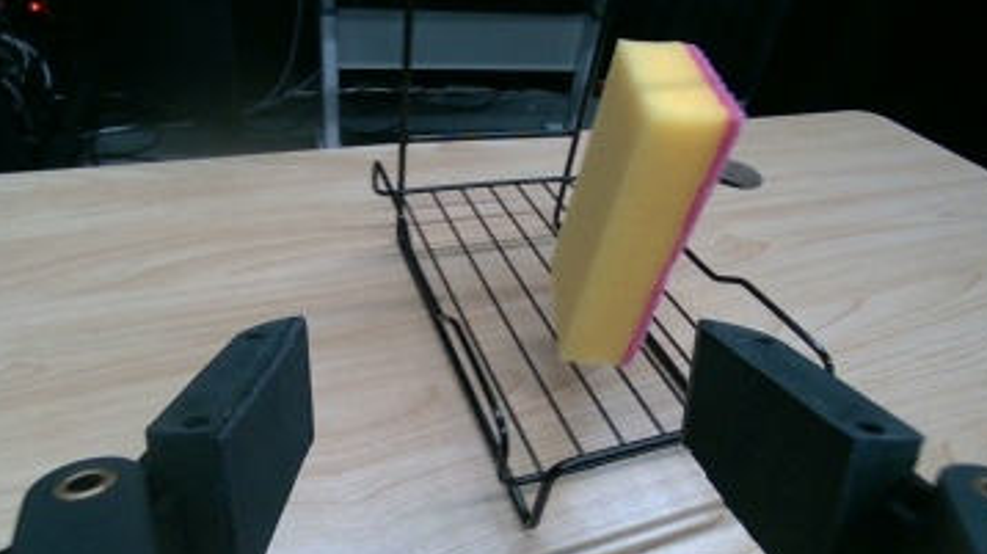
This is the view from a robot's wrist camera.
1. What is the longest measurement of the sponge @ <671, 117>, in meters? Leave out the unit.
0.122
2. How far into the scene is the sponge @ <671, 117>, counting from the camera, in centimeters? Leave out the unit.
17.9
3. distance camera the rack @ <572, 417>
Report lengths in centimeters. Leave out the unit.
27.2
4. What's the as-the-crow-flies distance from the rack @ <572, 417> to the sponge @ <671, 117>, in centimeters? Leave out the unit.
14.1
